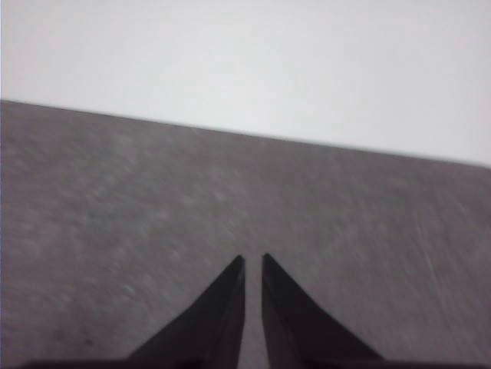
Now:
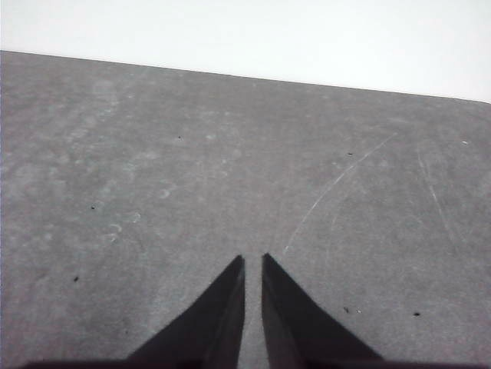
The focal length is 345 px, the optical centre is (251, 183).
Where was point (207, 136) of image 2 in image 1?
[217, 195]
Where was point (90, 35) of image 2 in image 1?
[115, 96]
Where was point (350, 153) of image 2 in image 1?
[349, 212]
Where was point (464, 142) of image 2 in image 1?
[461, 208]
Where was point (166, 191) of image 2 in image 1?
[175, 250]
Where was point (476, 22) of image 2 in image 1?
[472, 93]
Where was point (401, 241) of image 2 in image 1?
[394, 307]
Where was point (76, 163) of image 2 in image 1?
[95, 219]
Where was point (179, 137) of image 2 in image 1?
[191, 196]
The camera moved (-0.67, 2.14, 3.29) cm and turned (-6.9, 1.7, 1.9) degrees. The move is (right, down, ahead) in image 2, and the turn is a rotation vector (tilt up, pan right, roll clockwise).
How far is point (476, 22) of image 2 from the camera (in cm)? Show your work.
Match in image 1: (472, 93)
Lens distortion: small
Without the rotation = (472, 93) rotated by (6.9, -1.7, -1.9) degrees = (463, 42)
Shift in y = 42 - 22 = 20 px
Pixels from centre = 42 - 183 = -141 px
Depth = (focal length × move down - pixels from centre × move ahead) / shift = (345 × 2.14 - (-141) × 3.29) / 20 = (738.3 - (-463.89)) / 20 = 1202.19 / 20 = 60.1 cm
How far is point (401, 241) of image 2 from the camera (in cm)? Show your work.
Match in image 1: (394, 307)
Lens distortion: small
Without the rotation = (394, 307) rotated by (6.9, -1.7, -1.9) degrees = (381, 256)
Shift in x = 381 - 401 = -20 px
Pixels from centre = 381 - 251 = 130 px
Depth = (focal length × move right - pixels from centre × move ahead) / shift = (345 × (-0.67) - 130 × 3.29) / (-20) = (-231.15 - 427.7) / (-20) = -658.85 / (-20) = 32.9 cm
